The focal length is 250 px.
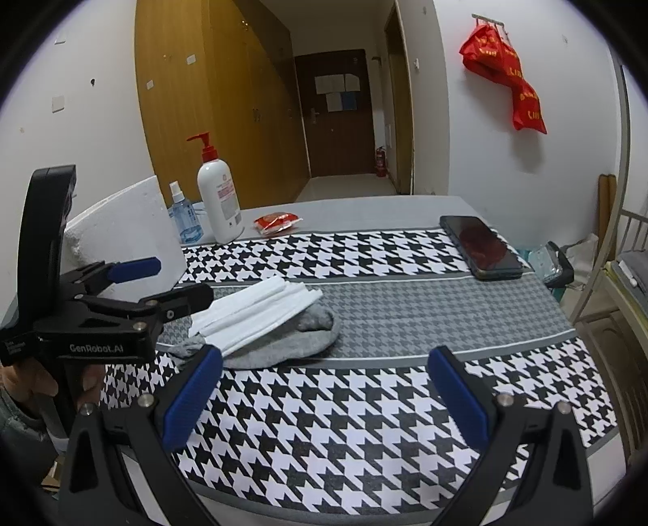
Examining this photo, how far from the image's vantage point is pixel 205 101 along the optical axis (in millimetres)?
1055

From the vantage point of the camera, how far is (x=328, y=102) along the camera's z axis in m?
3.010

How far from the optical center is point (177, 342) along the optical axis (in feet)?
0.764

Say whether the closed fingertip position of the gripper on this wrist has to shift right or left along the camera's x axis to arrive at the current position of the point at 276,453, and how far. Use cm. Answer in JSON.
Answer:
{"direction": "left", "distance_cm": 3.5}

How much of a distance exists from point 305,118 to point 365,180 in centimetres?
132.9

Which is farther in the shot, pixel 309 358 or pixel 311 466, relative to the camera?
pixel 309 358

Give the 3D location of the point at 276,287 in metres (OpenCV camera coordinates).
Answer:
(-0.050, 0.013, 0.255)

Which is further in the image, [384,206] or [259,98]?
[259,98]

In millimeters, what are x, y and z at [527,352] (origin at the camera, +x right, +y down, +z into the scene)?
(187, 71, 163)

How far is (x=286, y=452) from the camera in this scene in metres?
0.137

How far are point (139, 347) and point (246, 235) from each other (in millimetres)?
357

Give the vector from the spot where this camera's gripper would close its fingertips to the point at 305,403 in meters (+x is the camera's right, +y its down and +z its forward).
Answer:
(-0.015, 0.060, 0.040)

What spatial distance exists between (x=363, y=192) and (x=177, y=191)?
2.693m

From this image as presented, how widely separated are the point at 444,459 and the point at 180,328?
0.288 metres

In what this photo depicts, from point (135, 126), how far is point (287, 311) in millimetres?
1800

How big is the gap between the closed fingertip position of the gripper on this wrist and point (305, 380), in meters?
0.077

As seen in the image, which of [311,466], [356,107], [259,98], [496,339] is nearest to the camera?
[311,466]

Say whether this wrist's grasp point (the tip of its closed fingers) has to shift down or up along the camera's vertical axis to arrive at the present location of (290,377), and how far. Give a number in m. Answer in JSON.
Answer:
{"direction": "down", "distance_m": 0.047}

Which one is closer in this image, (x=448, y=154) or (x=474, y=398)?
(x=474, y=398)

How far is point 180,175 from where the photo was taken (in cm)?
135.3

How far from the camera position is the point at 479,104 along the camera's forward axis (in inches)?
32.72

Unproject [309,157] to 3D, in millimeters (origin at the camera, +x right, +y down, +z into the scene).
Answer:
(-239, -1844, 3562)

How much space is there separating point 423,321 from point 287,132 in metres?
2.921

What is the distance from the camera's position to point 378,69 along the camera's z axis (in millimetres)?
2579

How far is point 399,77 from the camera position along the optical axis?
73.48 inches

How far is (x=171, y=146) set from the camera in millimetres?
1228

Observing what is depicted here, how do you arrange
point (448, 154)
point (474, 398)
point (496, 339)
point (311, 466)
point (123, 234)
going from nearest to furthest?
1. point (474, 398)
2. point (311, 466)
3. point (496, 339)
4. point (123, 234)
5. point (448, 154)
